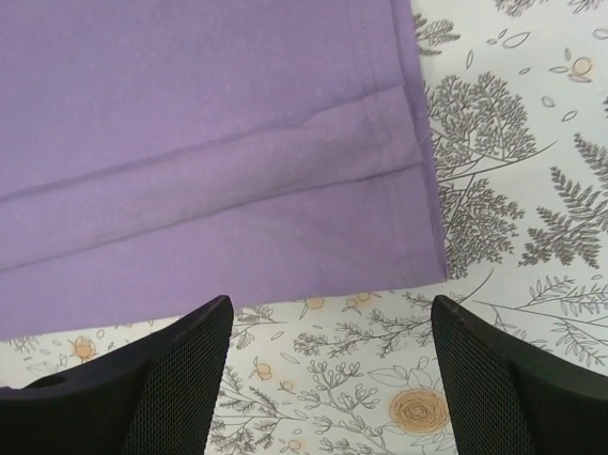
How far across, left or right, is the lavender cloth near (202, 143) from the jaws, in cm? Compared with the fingertips, the lavender cloth sits off to the side by 7.1 centimetres to the left.
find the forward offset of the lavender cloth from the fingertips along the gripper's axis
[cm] In the pointing direction, the distance still to close between the jaws and the lavender cloth is 10.8 centimetres.
